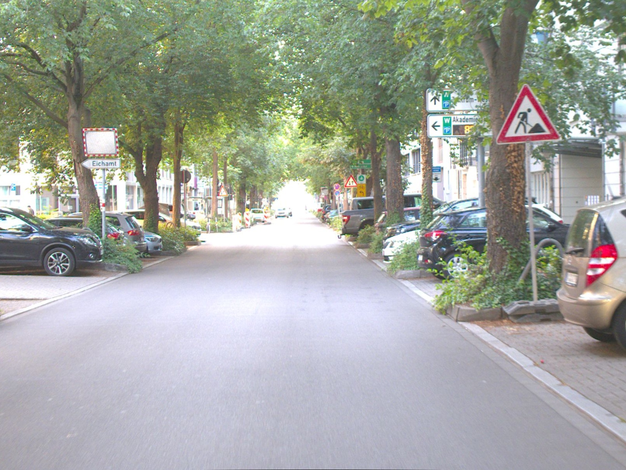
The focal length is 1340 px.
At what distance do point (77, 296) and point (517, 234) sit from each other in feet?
34.0

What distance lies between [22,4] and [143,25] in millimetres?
5807

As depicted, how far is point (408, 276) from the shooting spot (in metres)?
29.9

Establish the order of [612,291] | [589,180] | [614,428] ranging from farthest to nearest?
[589,180], [612,291], [614,428]

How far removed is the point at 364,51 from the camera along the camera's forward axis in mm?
28794

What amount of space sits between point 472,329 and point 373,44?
579 inches

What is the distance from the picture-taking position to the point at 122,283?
29.7 metres

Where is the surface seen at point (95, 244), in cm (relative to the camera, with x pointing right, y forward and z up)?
(-529, 3263, -24)

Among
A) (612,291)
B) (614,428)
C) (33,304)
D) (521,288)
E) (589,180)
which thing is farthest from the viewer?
(589,180)

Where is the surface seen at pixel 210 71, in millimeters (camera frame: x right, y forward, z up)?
(-3292, 43165, 5213)

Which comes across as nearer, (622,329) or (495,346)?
(622,329)

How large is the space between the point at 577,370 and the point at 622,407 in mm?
2419

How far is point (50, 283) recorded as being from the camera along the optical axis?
2936cm

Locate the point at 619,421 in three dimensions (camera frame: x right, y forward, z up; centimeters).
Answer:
(222, 972, -134)

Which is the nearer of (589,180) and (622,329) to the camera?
(622,329)

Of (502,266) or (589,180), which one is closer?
(502,266)

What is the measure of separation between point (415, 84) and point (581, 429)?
2455cm

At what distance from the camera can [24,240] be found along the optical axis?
32229mm

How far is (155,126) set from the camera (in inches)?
1928

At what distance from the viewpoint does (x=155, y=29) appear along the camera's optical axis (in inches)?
1481

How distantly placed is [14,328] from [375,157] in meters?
43.5

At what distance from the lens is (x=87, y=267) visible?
32.4 m

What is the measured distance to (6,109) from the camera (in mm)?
38492
